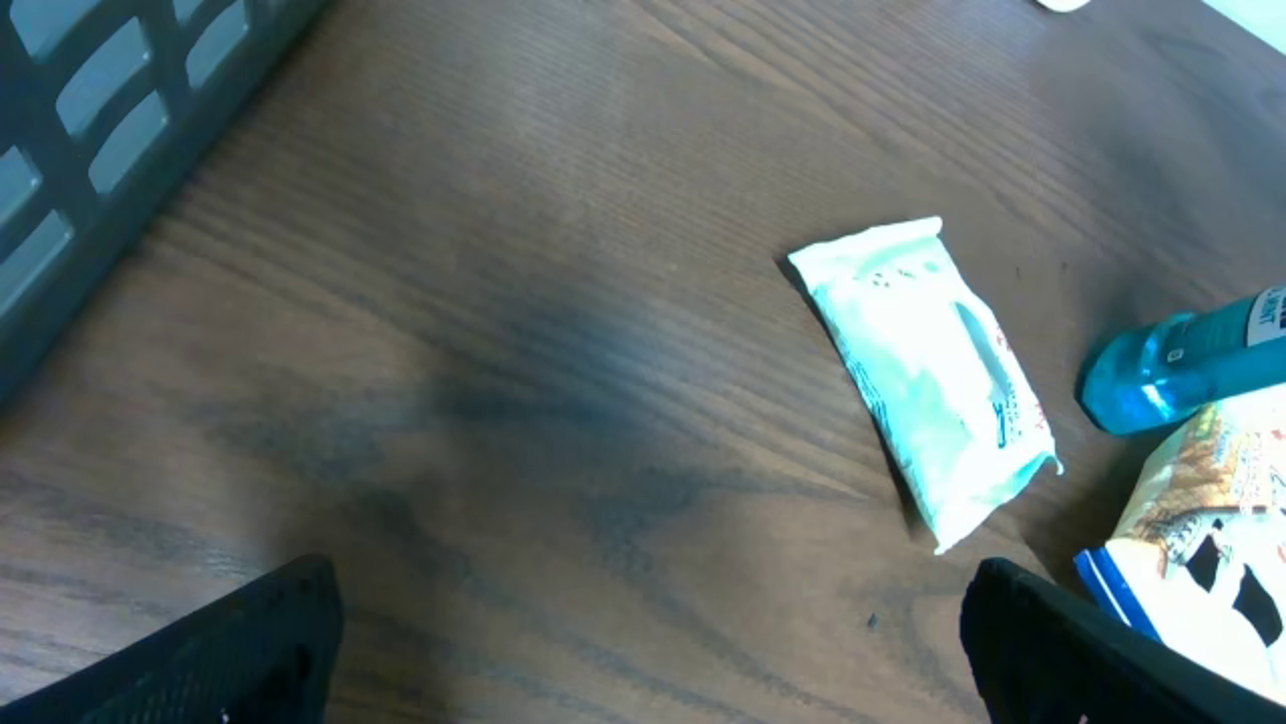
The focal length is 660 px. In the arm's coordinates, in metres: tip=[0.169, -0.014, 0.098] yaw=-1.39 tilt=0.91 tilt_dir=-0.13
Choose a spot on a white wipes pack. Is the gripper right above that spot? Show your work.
White wipes pack: at (931, 363)
Going straight down, the gripper lands at: (507, 613)
Offset right in the image ≈ 0.140 m
Offset up in the image ≈ 0.086 m
Image right, in the arm's axes = (cos(yaw), sin(yaw)) = (cos(-1.39), sin(-1.39)) = (0.180, -0.984)
Image up, in the arm's axes = (-sin(yaw), cos(yaw)) = (0.984, 0.180)
Move = offset right * image right + offset up * image up = 0.140 * (0.180, -0.984) + 0.086 * (0.984, 0.180) = (0.110, -0.122) m
Target = tip + move = (0.169, -0.014) + (0.110, -0.122) = (0.279, -0.136) m
Length of the move = sqrt(0.110^2 + (-0.122)^2) = 0.164 m
Lined up (within 0.02 m)? 0.164 >= 0.02, so no
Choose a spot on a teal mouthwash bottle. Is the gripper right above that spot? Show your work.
Teal mouthwash bottle: at (1202, 358)
Going straight down, the gripper lands at: (507, 613)
Offset right in the image ≈ 0.275 m
Offset up in the image ≈ 0.103 m
Image right, in the arm's axes = (cos(yaw), sin(yaw)) = (cos(-1.39), sin(-1.39)) = (0.180, -0.984)
Image up, in the arm's axes = (-sin(yaw), cos(yaw)) = (0.984, 0.180)
Move = offset right * image right + offset up * image up = 0.275 * (0.180, -0.984) + 0.103 * (0.984, 0.180) = (0.151, -0.252) m
Target = tip + move = (0.169, -0.014) + (0.151, -0.252) = (0.320, -0.266) m
Length of the move = sqrt(0.151^2 + (-0.252)^2) = 0.294 m
Lined up (within 0.02 m)? 0.294 >= 0.02, so no
